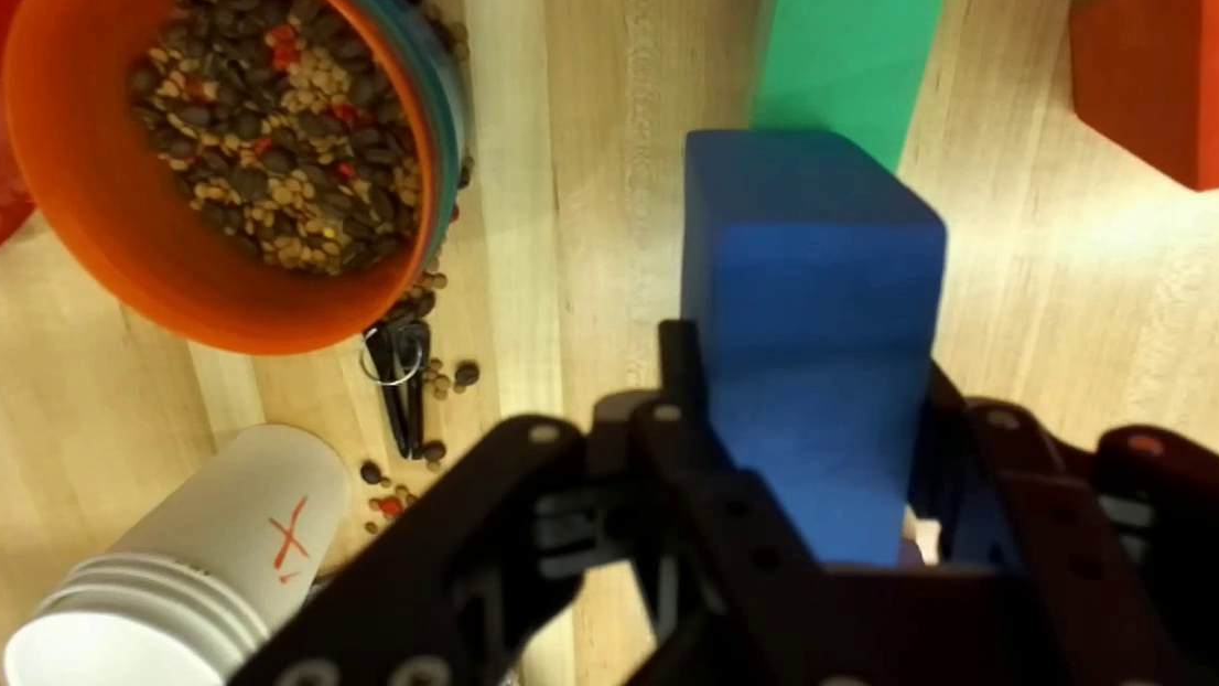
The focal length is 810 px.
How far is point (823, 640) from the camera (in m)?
0.073
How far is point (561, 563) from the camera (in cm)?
11.6
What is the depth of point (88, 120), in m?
0.240
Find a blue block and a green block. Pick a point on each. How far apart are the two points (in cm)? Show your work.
Blue block: pixel (816, 240), depth ~ 12.3 cm
Green block: pixel (850, 6), depth ~ 18.0 cm
Difference across the image ~ 5.9 cm
Depth difference = 18.0 - 12.3 = 5.7 cm
Straight-line distance = sqrt(difference across the image**2 + depth difference**2) = sqrt(5.9**2 + 5.7**2) = 8.2 cm
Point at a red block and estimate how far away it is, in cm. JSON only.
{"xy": [1208, 39], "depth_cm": 17.5}
